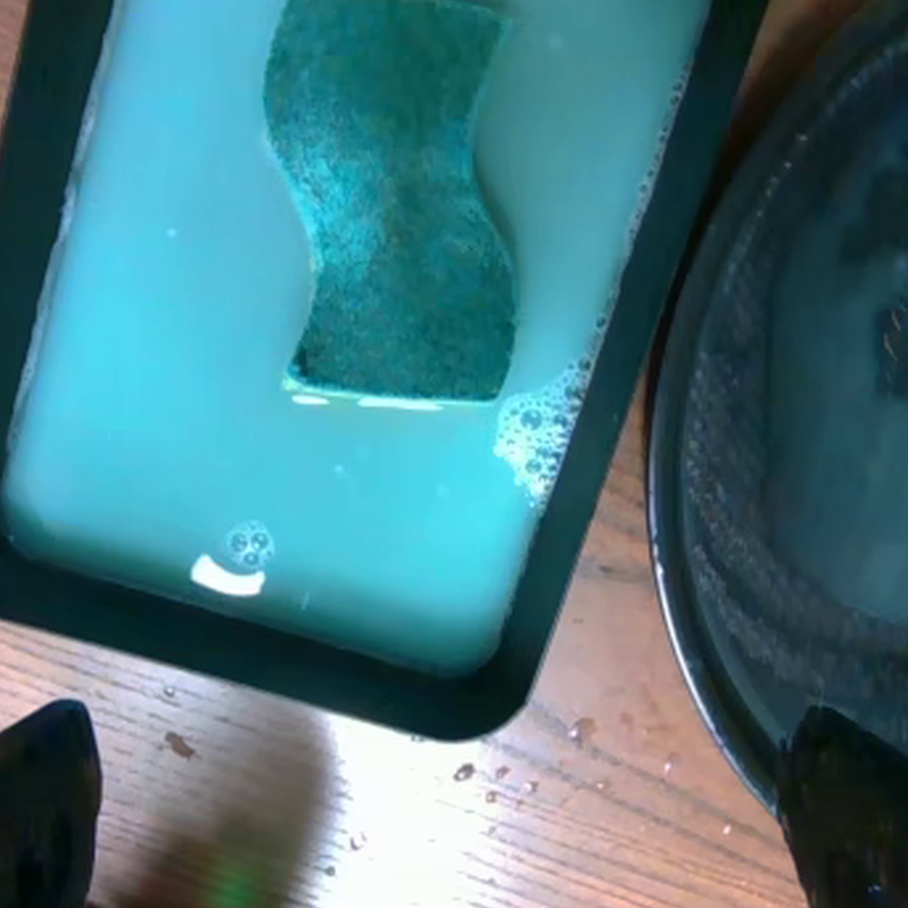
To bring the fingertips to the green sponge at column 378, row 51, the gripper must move 18 mm to the left, 67 mm up and 191 mm forward.
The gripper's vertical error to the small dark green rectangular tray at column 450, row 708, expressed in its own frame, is 126 mm down.
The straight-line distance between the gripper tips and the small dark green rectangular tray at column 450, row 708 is 190 mm.
